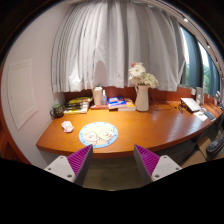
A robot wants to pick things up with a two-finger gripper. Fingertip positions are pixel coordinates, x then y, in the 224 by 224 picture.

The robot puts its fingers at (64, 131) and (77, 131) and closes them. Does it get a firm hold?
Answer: No

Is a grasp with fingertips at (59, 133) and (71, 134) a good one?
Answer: No

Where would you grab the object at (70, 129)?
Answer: [[62, 131], [73, 125]]

